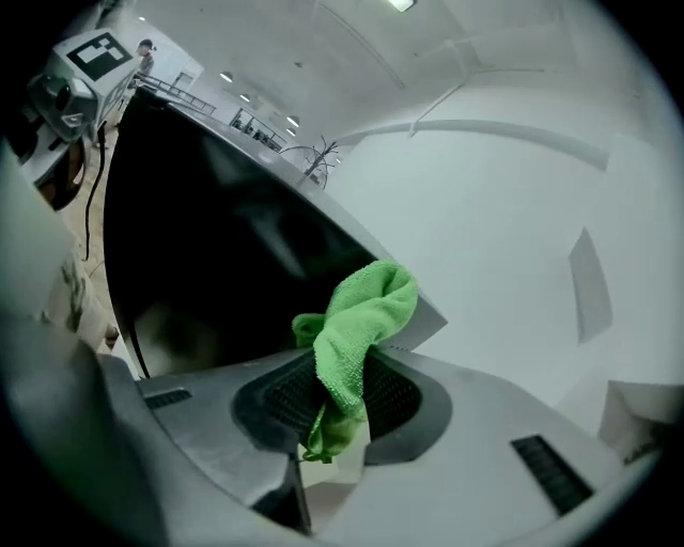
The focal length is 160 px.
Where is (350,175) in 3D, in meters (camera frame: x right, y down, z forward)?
(0.049, -0.912, 1.437)

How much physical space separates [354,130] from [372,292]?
9.600 feet

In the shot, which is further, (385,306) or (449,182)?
(449,182)

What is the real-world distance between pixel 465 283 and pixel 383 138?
1.690 meters

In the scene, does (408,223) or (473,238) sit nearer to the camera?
(473,238)

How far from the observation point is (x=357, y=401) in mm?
85

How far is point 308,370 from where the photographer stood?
80 millimetres

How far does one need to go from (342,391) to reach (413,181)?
3.207 ft

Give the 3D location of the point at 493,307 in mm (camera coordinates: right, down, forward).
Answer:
(411, 104, 348)

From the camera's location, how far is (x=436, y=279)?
50.9 centimetres

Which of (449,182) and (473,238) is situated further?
(449,182)

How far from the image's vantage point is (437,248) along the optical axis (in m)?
0.550

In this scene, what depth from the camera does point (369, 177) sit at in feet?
3.759

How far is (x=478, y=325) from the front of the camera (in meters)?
0.358

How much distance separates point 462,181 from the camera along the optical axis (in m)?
0.565

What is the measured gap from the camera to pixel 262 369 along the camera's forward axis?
61 millimetres

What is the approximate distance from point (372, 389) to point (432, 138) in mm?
1338
